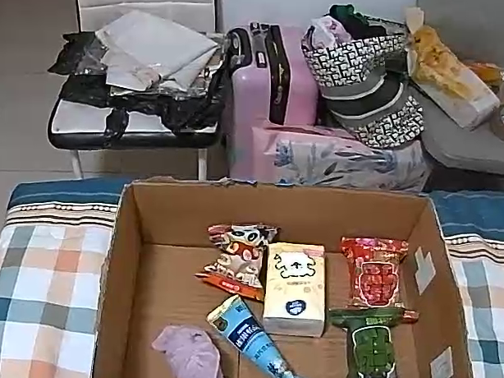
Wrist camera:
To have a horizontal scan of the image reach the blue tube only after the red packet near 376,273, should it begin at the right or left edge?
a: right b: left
a
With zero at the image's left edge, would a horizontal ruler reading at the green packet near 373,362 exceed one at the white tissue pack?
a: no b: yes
b
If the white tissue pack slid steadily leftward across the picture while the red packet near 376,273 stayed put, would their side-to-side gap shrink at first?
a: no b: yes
a
